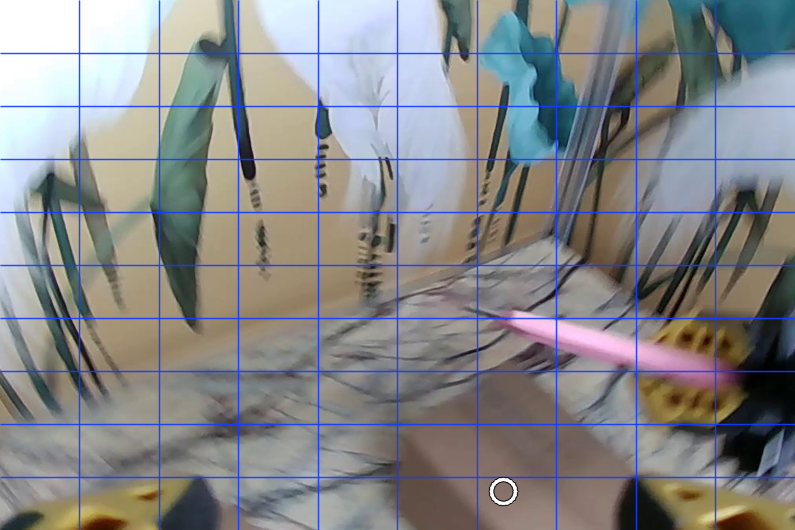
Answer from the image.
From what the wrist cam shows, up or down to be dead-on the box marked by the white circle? down
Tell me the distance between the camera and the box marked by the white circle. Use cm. 36.1cm
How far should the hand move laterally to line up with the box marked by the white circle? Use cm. right: 7.7cm
